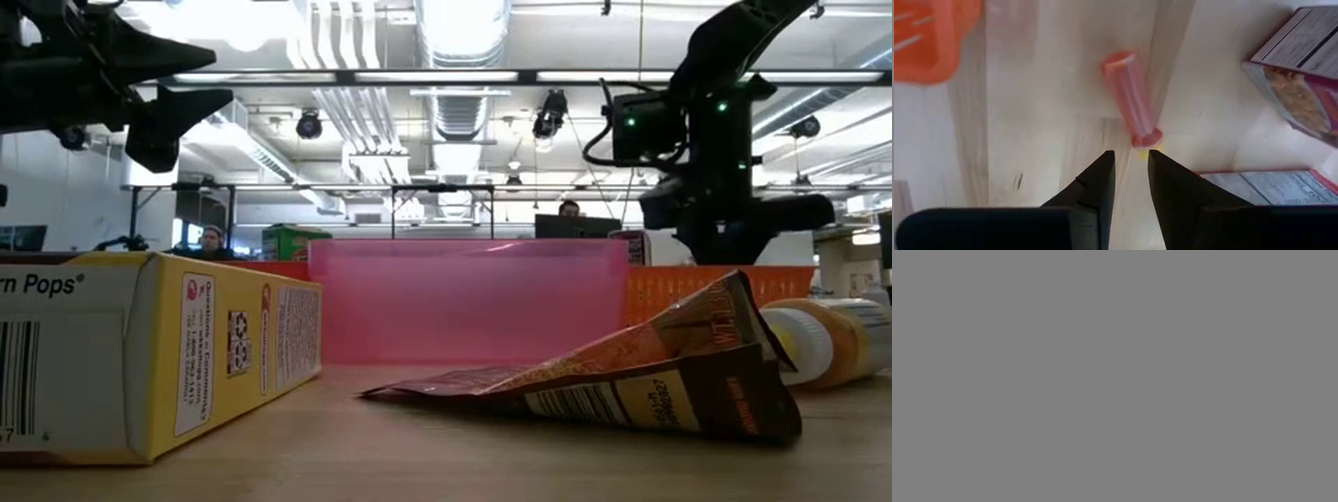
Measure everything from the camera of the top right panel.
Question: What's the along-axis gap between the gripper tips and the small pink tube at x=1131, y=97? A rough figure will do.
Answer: About 3 centimetres along the axis.

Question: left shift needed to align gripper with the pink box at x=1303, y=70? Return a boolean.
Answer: false

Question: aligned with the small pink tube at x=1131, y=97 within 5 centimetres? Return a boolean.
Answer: true

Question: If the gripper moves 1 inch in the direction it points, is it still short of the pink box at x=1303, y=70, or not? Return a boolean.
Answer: false

